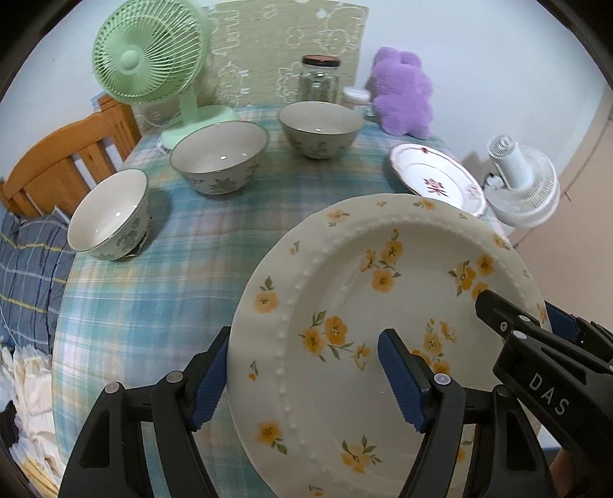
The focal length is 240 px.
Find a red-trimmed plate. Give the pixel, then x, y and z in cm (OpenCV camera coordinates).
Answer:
(433,177), at (21.1, -15.3, 34.2)

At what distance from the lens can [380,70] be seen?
1.116 ft

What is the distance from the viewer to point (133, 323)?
196 millimetres

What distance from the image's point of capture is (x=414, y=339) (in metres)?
0.130

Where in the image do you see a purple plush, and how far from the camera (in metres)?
[402, 90], 0.345 metres

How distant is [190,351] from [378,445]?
177 mm

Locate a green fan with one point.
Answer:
(148,54)

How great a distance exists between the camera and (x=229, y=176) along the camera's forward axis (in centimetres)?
23.0

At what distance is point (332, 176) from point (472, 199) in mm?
233

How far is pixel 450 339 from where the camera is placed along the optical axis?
0.127 meters

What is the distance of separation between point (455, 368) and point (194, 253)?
0.875ft

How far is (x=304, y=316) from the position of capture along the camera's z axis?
4.38 inches

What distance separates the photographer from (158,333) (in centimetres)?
19.4

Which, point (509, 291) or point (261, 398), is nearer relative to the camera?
point (261, 398)

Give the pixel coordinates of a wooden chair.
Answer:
(64, 161)

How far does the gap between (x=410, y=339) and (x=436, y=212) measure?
0.273ft

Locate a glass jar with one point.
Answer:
[320,79]

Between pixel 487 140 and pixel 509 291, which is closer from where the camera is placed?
pixel 509 291

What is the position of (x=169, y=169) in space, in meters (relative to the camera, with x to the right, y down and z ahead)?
(-0.233, -0.164, 0.318)

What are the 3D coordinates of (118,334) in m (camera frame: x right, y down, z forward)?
(-0.208, 0.073, 0.186)

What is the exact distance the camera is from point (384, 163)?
352 millimetres

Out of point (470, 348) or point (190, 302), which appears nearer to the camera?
point (470, 348)
